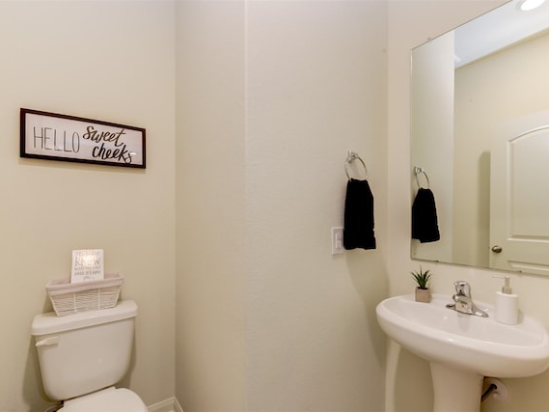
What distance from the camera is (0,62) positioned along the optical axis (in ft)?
3.98

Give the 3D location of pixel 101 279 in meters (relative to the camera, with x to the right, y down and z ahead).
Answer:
(-0.84, 0.36, 1.34)

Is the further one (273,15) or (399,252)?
(399,252)

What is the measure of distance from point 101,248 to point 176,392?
98 cm

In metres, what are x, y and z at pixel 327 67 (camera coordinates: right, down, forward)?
(0.23, -0.59, 1.15)

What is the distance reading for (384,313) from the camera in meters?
1.05

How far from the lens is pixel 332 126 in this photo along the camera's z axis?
3.83 ft

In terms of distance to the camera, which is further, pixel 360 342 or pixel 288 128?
pixel 360 342

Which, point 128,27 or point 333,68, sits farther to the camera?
point 128,27

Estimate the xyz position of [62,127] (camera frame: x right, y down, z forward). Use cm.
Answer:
(-101, -37, 132)

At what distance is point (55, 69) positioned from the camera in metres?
1.32

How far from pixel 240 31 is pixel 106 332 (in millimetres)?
1420

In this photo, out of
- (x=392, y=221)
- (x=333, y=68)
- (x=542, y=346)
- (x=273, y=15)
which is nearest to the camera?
(x=542, y=346)

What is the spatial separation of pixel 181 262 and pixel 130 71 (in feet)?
3.63

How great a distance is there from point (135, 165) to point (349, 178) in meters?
1.15

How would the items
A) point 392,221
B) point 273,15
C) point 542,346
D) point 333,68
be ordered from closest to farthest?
point 542,346 < point 273,15 < point 333,68 < point 392,221

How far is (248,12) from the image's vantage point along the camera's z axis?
0.93 meters

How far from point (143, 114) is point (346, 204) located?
1.24 meters

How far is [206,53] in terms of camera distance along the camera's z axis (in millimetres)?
1238

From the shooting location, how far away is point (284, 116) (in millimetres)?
1020

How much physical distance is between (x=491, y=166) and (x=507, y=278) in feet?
1.48

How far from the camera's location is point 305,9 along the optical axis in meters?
1.08

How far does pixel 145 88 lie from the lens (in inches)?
61.7
